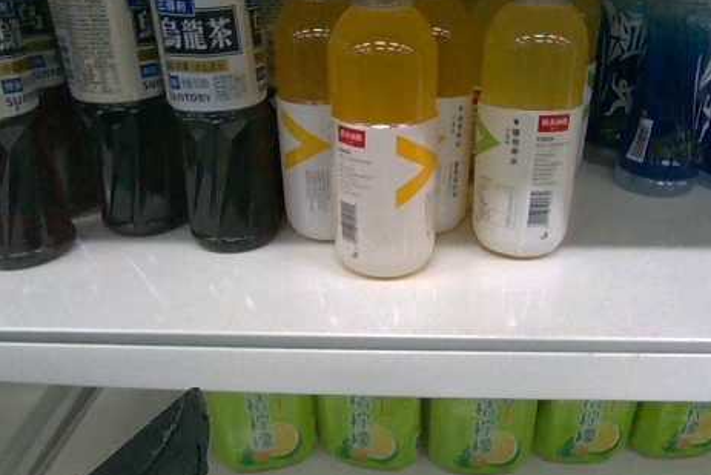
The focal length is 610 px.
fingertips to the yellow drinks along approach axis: 10.2 inches.
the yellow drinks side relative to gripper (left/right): Left.
